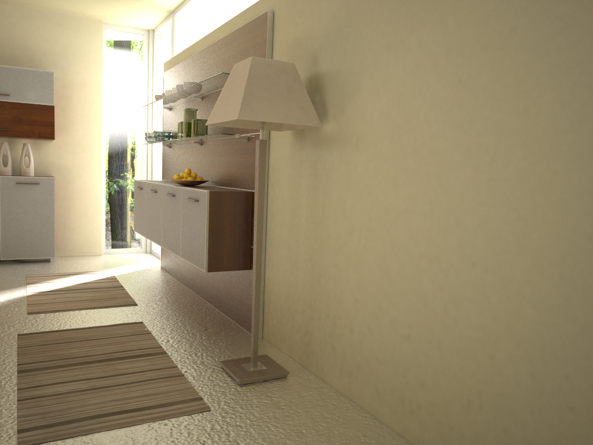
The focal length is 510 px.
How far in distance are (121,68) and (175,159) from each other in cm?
211

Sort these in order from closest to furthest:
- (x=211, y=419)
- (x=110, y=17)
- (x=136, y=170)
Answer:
1. (x=211, y=419)
2. (x=110, y=17)
3. (x=136, y=170)

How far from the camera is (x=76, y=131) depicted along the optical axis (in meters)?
6.46

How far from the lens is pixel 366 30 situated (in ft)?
8.37

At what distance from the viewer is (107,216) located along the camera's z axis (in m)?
6.85

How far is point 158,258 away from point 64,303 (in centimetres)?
237

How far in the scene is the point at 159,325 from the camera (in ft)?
12.7

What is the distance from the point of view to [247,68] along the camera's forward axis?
2700 mm

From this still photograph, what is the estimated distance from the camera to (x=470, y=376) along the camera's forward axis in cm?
199

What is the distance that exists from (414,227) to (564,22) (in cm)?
97

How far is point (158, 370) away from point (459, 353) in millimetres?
1775

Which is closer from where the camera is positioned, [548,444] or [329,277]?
[548,444]

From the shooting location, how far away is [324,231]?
2921 millimetres

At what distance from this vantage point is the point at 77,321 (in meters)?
3.87

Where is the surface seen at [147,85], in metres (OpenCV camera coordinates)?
(-2.00, -1.84, 6.90)

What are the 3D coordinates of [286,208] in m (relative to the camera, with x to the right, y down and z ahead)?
(-0.06, -0.09, 3.32)

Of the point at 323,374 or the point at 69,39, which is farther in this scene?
the point at 69,39

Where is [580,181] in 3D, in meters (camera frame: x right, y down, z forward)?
(0.88, -0.13, 1.59)

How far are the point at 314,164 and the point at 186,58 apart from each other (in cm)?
283

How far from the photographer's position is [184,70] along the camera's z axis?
513 centimetres

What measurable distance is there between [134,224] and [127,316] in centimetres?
181

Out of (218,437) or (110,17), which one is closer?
(218,437)

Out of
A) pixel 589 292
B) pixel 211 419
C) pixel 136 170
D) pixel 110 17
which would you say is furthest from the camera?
pixel 136 170
